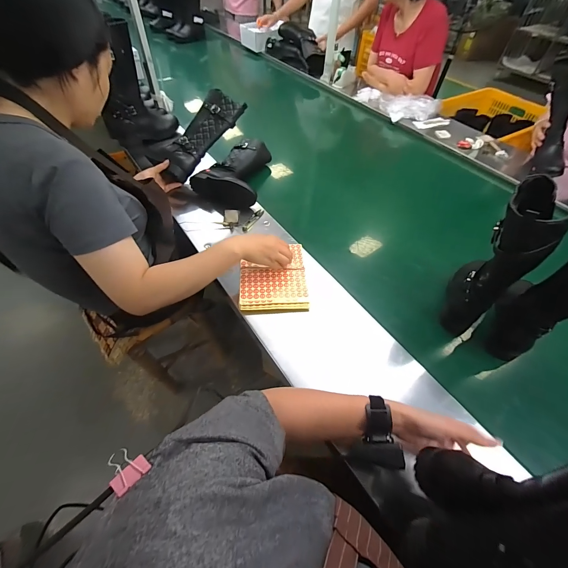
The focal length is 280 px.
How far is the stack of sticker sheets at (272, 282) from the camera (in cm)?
66.1
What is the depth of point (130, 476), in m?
0.207
